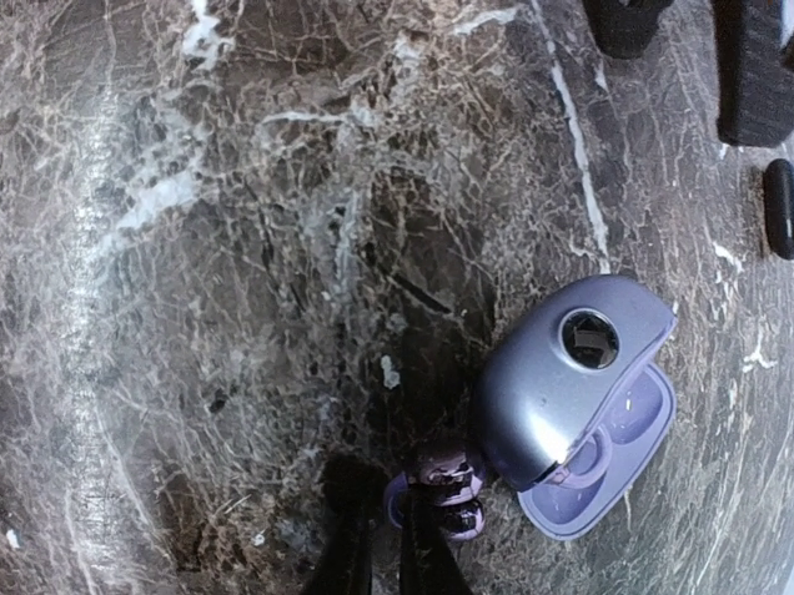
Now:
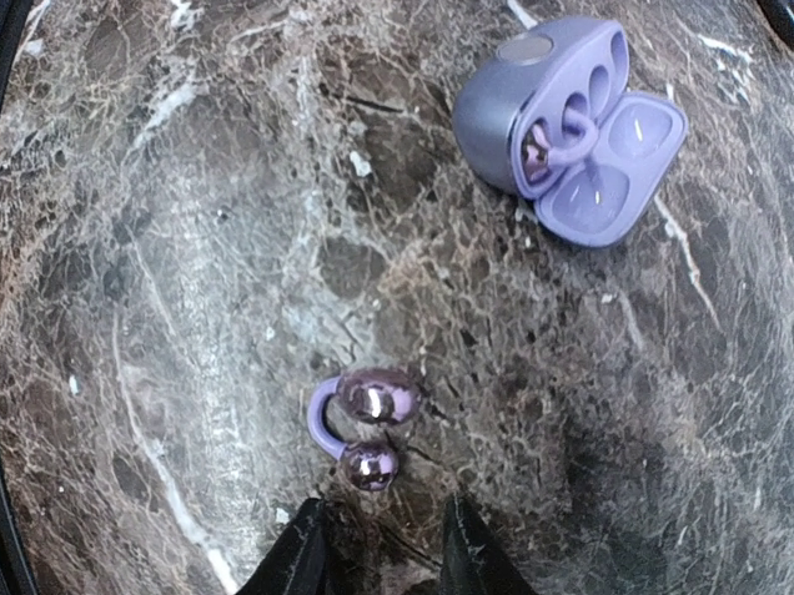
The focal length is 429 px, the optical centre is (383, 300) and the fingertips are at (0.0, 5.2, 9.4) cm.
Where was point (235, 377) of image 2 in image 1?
[216, 572]
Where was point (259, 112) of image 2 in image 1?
[282, 264]
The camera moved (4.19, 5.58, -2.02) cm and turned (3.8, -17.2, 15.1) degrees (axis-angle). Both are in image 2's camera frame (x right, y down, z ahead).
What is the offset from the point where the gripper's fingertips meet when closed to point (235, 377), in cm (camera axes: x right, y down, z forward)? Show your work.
Match in image 1: (216, 572)
Lens distortion: too large to triangulate
Depth ≈ 10.4 cm
Right of the camera ≈ -3.8 cm
Down from the camera ≈ 2.0 cm
From the fingertips = (right, down, depth) - fingertips = (-3.8, 2.0, 10.4) - (0.0, 5.2, 9.4) = (-3.8, -3.2, 1.0) cm
Would closing now pinch that exact spot? no
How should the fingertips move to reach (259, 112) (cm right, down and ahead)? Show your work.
Match in image 1: (282, 264)
Lens distortion: too large to triangulate
Depth ≈ 11.4 cm
Right of the camera ≈ -3.7 cm
Down from the camera ≈ -5.5 cm
From the fingertips = (right, down, depth) - fingertips = (-3.7, -5.5, 11.4) - (0.0, 5.2, 9.4) = (-3.7, -10.7, 2.0) cm
Would closing now pinch that exact spot? no
